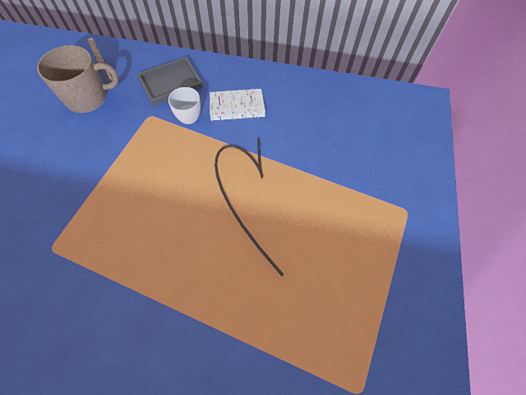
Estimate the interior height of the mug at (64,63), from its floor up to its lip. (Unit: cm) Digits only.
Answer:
7
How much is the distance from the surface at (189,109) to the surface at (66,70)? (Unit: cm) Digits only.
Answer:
25
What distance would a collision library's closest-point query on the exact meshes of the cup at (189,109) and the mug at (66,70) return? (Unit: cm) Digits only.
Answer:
11
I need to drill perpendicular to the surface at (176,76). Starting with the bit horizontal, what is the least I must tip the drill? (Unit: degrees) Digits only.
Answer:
90
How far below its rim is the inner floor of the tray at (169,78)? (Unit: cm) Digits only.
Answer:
1
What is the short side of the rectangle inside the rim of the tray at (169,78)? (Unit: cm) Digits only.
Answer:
7
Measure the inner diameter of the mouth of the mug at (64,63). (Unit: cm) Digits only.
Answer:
8
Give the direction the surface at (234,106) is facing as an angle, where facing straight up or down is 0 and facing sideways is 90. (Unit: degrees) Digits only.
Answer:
12
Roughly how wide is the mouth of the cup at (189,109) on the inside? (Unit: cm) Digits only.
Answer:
5
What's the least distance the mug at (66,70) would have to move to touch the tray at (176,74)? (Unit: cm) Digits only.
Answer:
4
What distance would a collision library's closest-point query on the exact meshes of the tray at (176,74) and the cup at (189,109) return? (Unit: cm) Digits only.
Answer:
3
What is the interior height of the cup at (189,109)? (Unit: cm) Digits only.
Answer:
4
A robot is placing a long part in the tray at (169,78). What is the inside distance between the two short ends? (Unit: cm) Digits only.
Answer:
9
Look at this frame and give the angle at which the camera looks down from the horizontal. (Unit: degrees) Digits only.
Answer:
63
